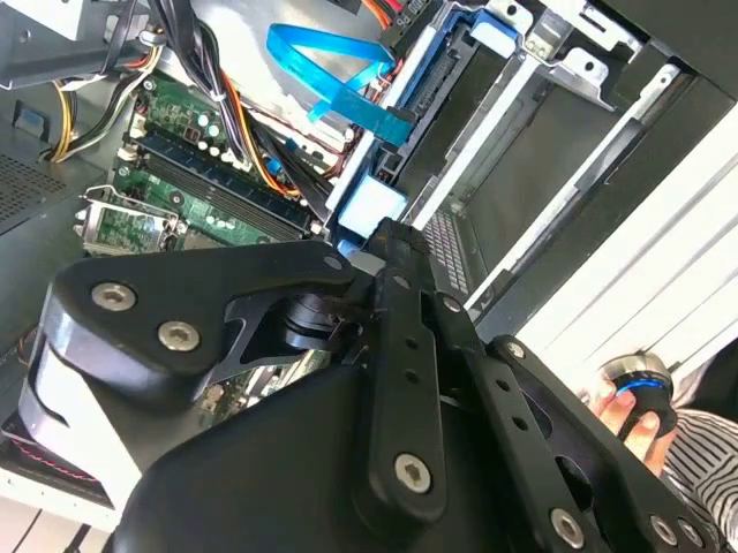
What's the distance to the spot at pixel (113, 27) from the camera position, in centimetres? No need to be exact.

25 cm

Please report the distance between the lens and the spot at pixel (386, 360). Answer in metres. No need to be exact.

0.09 m

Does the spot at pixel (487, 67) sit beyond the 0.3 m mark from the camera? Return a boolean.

false

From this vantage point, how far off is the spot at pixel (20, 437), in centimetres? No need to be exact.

30 cm

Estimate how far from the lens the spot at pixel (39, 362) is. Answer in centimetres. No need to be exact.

7 cm

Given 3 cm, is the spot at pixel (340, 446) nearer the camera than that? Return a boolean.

false

